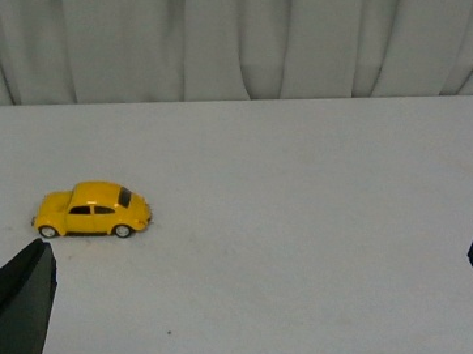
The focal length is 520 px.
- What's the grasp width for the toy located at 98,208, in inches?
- roughly 1.8 in
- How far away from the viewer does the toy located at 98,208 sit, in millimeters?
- It's 454 mm away.
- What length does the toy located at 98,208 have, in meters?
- It measures roughly 0.098 m.
